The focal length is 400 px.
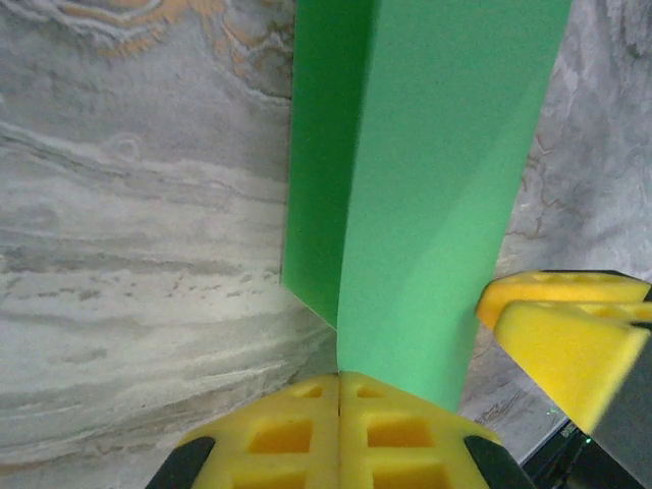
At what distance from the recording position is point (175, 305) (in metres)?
0.08

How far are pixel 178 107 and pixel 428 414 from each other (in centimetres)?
6.8

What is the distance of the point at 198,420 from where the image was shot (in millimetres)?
93

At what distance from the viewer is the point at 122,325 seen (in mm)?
74

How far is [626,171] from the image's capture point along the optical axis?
0.730 ft

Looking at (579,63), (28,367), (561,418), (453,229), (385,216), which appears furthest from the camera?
(561,418)

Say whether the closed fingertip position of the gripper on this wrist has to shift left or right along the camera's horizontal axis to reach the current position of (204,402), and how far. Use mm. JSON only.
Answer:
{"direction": "left", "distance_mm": 31}

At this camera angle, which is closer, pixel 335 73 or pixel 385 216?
pixel 335 73

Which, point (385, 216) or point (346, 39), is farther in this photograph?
point (385, 216)

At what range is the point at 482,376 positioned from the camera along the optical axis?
7.61 inches

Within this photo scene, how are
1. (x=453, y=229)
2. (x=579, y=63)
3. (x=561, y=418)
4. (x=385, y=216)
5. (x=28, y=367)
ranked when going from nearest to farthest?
(x=28, y=367) < (x=385, y=216) < (x=453, y=229) < (x=579, y=63) < (x=561, y=418)

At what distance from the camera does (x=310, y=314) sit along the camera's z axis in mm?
104

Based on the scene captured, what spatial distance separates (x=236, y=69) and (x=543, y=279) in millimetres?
146

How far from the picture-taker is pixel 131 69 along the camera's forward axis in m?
0.06

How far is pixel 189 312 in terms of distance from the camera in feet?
0.27

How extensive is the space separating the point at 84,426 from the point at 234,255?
0.142 feet

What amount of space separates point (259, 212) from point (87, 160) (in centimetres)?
3.3

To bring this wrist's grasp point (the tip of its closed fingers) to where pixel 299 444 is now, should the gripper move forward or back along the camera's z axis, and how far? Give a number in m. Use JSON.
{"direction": "back", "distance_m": 0.021}

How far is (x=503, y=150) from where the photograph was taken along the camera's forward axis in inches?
4.95

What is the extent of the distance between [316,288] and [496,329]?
8.2 centimetres

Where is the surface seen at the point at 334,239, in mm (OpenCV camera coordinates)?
(1, -1, 79)

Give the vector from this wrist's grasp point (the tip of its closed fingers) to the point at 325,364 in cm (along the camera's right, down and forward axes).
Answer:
(-0.3, -0.1, 2.2)

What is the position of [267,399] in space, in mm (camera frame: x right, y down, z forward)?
(-12, 30, 76)

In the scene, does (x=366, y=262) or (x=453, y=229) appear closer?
(x=366, y=262)

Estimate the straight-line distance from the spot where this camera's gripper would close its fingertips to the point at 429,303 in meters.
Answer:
0.05

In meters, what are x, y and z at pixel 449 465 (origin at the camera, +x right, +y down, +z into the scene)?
(0.017, 0.031, 0.056)

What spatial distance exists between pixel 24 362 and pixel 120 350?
15 mm
